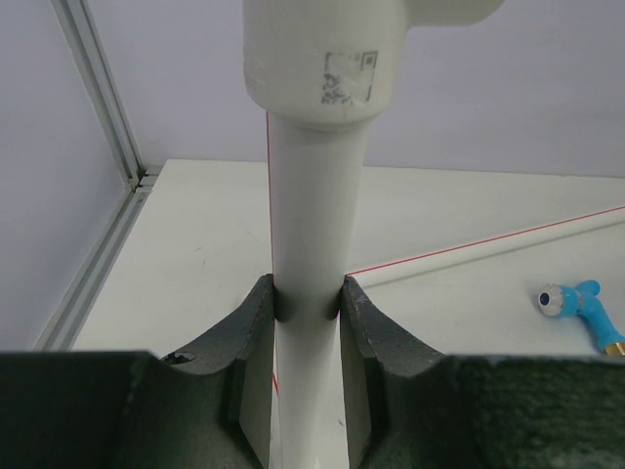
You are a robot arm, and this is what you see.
[request] What's the camera depth reading for the surface at (171, 269) (centimetres)?
[reply] 48.9 centimetres
[request] What distance separates the surface at (162, 70) from the camera (centimetres)?
[reply] 54.8 centimetres
[request] Compare the depth of the surface at (586, 225) and the surface at (592, 281). Which is farther?
[reply] the surface at (586, 225)
[request] how far away is the surface at (162, 70) from the surface at (211, 141)
(Unit: centimetres)
[reply] 12.5 centimetres
